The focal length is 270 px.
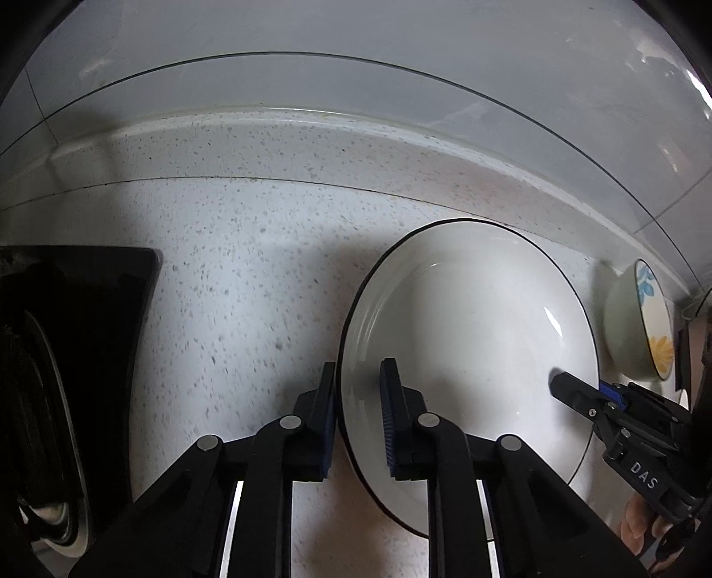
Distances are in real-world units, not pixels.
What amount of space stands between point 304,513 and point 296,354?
0.254 ft

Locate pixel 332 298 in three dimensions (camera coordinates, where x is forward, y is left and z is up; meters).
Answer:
(0.135, 0.012, 0.001)

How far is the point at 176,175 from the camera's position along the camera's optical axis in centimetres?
13.8

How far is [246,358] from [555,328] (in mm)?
190

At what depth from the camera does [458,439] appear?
66mm

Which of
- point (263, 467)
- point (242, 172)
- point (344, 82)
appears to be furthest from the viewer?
point (242, 172)

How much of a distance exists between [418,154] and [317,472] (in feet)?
0.499

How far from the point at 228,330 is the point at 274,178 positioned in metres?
0.095

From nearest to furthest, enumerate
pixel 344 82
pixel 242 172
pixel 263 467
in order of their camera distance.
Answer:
pixel 263 467
pixel 344 82
pixel 242 172

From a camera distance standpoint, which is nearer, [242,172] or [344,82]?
[344,82]

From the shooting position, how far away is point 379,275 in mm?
128

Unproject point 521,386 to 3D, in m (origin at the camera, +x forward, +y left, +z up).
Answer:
(0.141, -0.102, -0.054)

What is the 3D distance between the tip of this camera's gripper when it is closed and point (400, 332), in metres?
0.030

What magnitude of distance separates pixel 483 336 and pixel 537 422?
0.071 meters

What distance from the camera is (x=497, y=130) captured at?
0.391 ft

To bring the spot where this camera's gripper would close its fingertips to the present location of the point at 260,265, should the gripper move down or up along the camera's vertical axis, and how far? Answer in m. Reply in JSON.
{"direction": "up", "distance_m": 0.052}

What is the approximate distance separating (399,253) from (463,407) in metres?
0.089

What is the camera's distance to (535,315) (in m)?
0.154

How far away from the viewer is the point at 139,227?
12.6 centimetres

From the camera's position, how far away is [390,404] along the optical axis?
3.42 inches

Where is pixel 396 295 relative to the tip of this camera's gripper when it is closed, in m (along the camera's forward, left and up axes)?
(0.008, -0.021, 0.037)

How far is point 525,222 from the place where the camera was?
0.557ft

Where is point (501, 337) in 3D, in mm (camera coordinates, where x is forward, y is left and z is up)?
(150, -89, -23)

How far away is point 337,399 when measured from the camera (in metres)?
0.099

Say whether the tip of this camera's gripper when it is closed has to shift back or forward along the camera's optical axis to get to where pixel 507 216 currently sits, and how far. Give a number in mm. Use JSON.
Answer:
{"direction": "forward", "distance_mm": 37}
